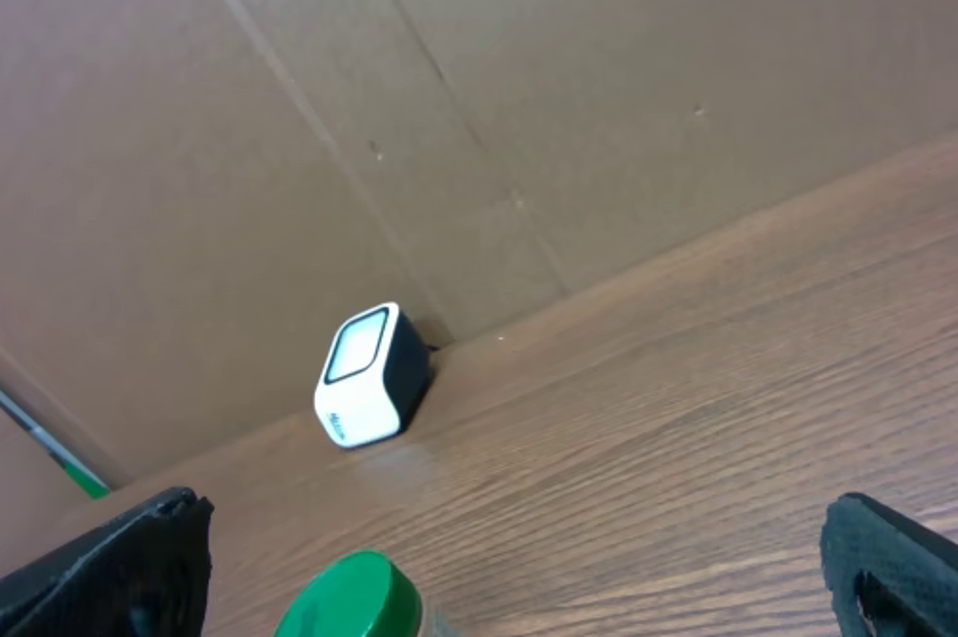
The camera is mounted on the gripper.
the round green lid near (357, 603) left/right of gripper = left
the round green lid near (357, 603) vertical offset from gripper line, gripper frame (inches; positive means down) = 6.6
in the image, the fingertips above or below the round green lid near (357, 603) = above
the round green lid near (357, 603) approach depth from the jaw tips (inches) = 4.7
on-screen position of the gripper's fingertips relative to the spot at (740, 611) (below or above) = above
